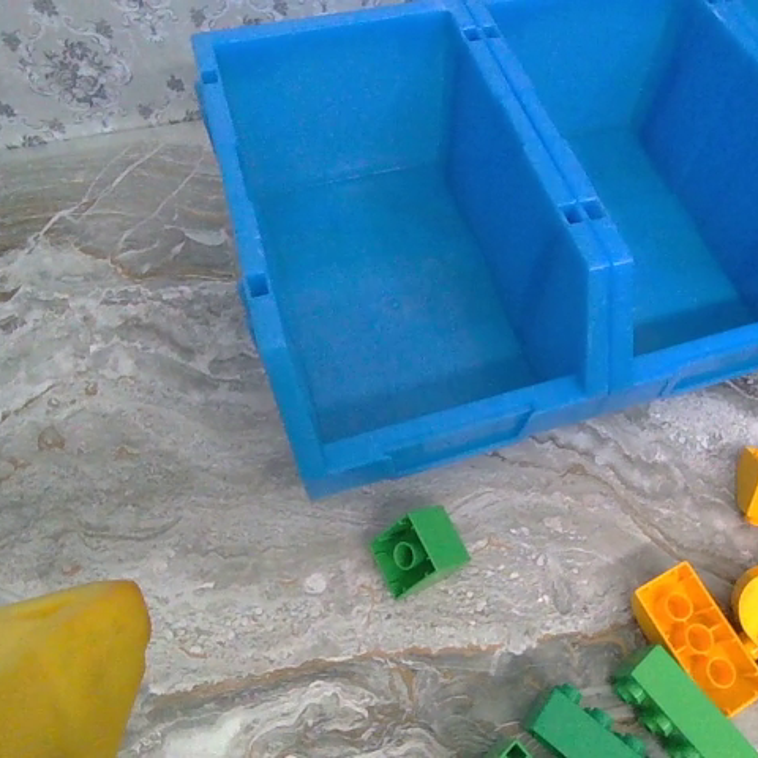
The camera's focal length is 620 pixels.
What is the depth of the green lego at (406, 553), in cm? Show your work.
True span ≈ 4.1 cm
Opposite edges: (380, 567), (455, 530)
Apparent span = √((455 − 380)² + (567 − 530)²) = 84 px
Distance from the camera = focal length × true span / apparent span = 620 × 4.1 / 84 = 30.3 cm
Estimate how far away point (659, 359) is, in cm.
30.8
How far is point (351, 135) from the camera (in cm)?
39.8
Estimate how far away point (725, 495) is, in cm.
34.0
